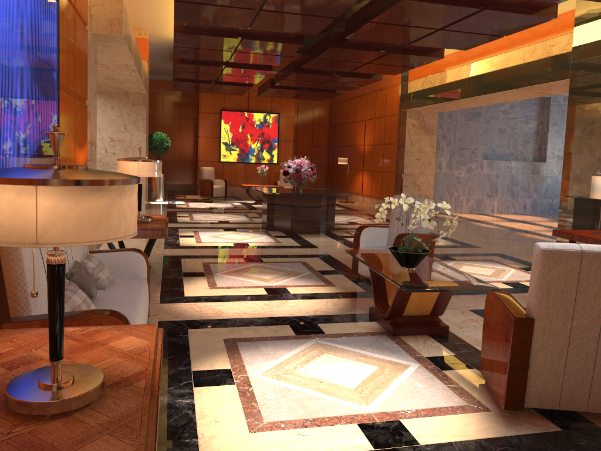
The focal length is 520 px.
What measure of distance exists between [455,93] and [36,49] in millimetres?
9511

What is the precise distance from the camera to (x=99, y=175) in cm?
139

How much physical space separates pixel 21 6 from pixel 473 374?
3539 mm

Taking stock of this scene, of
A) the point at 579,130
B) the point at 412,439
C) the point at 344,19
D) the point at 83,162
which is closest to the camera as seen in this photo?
the point at 412,439

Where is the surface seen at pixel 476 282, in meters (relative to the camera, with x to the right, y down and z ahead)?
(1.29, 0.57, 3.83)

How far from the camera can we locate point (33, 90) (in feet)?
10.8

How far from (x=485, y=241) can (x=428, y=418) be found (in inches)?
282

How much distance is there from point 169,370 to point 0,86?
1879 millimetres

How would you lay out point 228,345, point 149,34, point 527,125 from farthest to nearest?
1. point 527,125
2. point 149,34
3. point 228,345

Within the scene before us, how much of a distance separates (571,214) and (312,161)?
1313 centimetres

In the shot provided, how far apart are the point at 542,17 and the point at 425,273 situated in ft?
14.9

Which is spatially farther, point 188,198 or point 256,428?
point 188,198

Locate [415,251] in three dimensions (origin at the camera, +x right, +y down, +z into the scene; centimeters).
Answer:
(91, 37, 412)

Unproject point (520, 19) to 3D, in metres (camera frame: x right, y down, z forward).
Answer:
(2.90, -2.43, 6.84)

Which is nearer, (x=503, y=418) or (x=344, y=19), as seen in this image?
(x=503, y=418)

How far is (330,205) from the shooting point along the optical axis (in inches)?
388

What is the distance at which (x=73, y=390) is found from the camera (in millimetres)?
1485

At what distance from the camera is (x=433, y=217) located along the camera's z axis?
13.2 meters

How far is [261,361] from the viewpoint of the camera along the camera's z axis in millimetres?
3442

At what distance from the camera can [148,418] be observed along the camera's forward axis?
4.89ft

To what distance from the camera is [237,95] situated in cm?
1734

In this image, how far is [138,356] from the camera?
1896mm

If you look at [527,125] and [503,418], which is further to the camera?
[527,125]
